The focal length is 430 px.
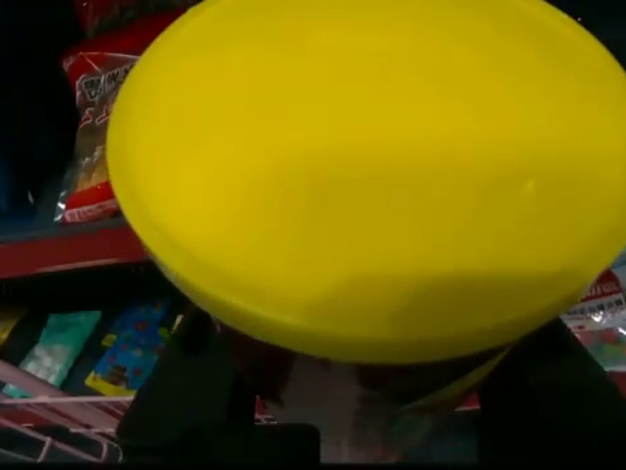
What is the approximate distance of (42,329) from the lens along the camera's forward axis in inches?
38.48

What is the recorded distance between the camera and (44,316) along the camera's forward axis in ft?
3.291

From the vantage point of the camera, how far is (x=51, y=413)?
22.80 inches

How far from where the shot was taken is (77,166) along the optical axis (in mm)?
506

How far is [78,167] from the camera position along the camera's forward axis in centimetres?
50.3

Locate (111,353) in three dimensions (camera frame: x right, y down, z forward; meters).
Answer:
(-0.400, 0.235, 0.851)

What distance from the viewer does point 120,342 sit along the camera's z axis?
2.826 ft

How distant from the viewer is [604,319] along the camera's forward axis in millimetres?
636

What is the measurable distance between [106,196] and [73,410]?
303 millimetres

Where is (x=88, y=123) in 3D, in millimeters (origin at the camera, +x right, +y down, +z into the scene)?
(-270, -134, 518)

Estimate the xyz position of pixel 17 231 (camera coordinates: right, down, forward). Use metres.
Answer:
(-0.357, -0.004, 0.522)

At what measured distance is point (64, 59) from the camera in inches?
22.04

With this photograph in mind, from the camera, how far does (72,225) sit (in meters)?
0.498
